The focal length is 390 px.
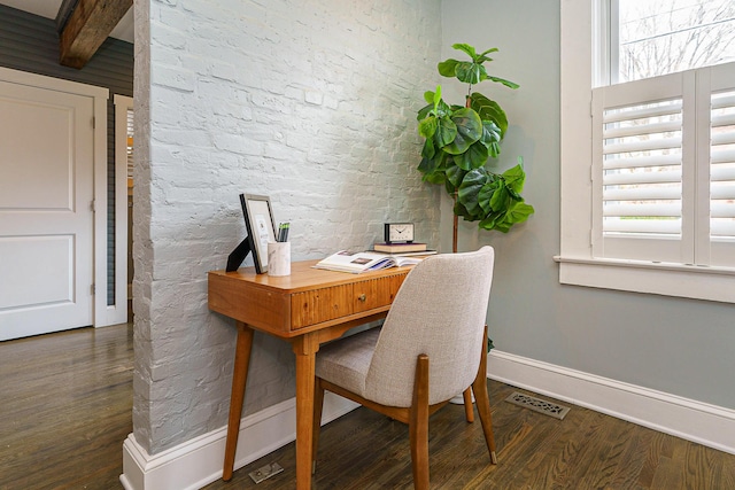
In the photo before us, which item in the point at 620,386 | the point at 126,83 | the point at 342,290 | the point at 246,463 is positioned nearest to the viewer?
the point at 342,290

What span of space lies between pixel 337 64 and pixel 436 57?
104cm

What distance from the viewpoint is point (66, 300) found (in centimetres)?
346

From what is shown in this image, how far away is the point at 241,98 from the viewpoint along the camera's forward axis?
1612mm

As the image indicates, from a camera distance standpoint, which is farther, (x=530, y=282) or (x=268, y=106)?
(x=530, y=282)

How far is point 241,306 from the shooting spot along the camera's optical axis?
1323mm

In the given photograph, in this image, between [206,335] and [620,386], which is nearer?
[206,335]

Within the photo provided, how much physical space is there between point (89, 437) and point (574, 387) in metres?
2.46

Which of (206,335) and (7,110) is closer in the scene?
(206,335)

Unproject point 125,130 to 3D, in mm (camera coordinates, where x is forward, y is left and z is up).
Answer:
(3766, 2340, 1111)

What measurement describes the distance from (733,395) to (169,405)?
7.79 ft

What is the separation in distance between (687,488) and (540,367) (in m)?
0.86

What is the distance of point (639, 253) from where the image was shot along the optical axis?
6.40 ft

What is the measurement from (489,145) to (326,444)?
1711 mm

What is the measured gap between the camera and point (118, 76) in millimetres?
3756

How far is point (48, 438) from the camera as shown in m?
1.79

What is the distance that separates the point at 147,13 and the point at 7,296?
310cm

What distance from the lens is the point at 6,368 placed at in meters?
2.58

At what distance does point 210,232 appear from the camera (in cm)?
154

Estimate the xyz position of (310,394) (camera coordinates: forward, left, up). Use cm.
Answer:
(127, 19, -49)

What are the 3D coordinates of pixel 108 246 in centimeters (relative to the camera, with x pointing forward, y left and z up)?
(373, 248, -1)

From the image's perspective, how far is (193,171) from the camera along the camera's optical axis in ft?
4.83

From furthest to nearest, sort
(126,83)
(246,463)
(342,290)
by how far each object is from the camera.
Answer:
(126,83) > (246,463) > (342,290)
